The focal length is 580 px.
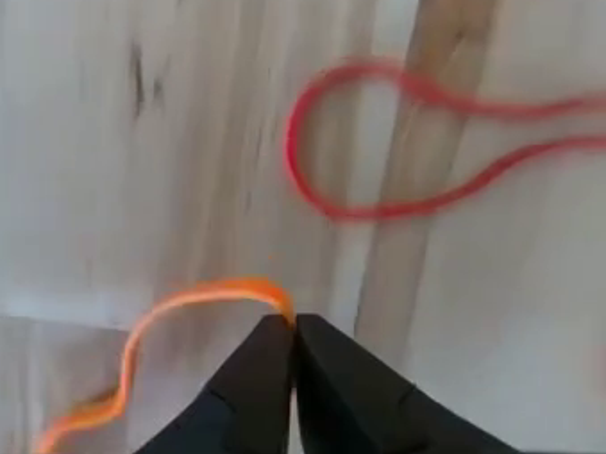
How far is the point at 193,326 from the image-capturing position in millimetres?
117

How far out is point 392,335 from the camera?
124 mm

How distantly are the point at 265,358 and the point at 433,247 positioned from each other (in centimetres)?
5.2

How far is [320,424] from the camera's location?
0.082 meters

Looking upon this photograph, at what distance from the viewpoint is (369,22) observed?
0.113 metres

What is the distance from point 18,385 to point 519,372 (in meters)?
0.107

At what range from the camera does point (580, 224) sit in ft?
0.415

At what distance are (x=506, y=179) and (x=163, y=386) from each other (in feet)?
0.270

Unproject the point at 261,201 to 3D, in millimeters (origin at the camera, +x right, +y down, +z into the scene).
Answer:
(-8, -5, 115)

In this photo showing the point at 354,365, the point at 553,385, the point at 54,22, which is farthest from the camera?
the point at 553,385

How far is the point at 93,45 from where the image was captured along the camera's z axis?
0.106 metres

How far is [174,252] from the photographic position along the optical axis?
4.50 inches

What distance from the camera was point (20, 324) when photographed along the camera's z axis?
0.112 meters

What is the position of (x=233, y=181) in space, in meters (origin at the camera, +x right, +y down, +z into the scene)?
(-0.014, -0.009, 0.114)

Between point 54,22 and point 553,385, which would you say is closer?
point 54,22

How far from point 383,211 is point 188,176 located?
0.040 metres

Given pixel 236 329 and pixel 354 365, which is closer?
pixel 354 365
